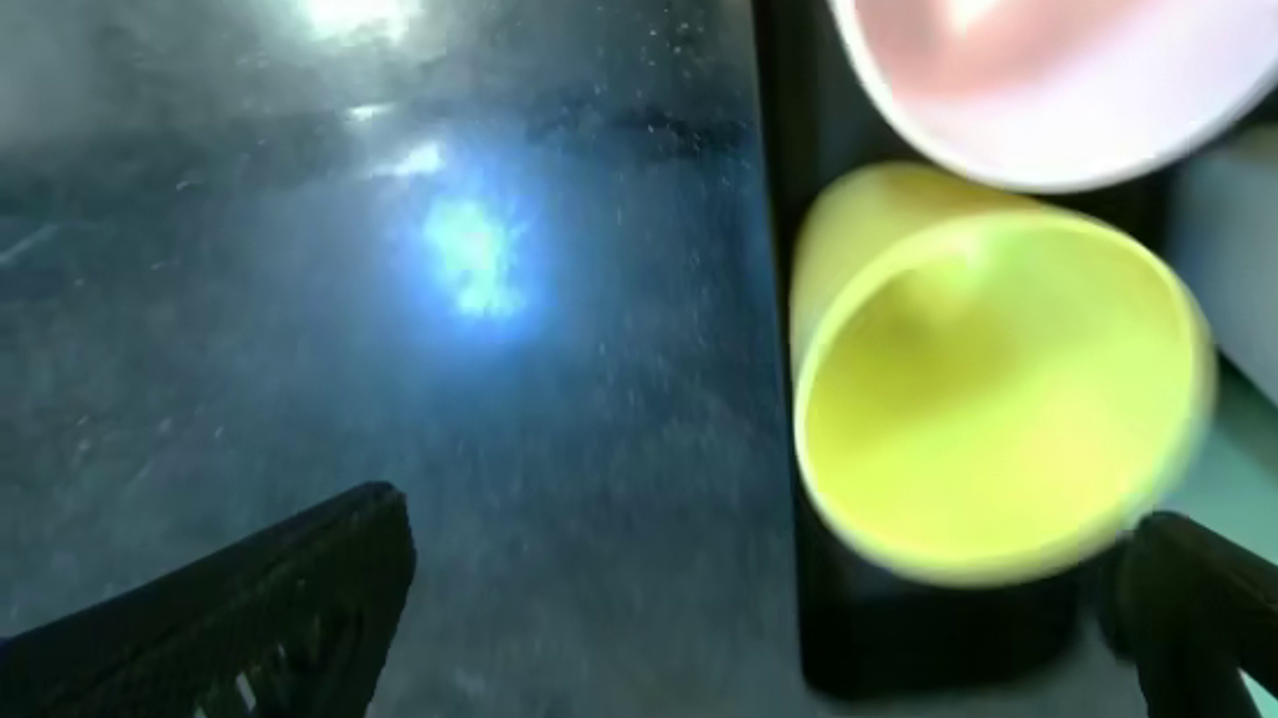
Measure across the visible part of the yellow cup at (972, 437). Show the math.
True size: about 8.1 cm
Opposite edges: (928, 582), (1043, 205)
Size in pixels = sqrt((1043 - 928)^2 + (582 - 205)^2) = 394 px
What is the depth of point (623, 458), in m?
0.24
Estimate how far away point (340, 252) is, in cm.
20.8
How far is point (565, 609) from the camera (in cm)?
26.3
